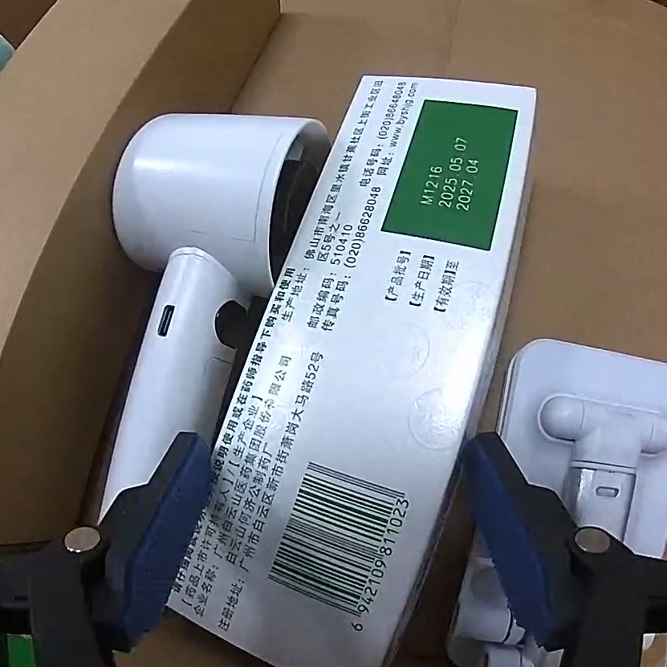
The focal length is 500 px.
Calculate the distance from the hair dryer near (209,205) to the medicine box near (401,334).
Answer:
About 0.065 meters, straight-line.
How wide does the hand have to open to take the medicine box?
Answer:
I'd estimate 0.063 meters.
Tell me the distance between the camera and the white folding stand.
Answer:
Estimated at 0.130 meters.
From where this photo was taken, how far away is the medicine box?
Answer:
Roughly 0.129 meters.
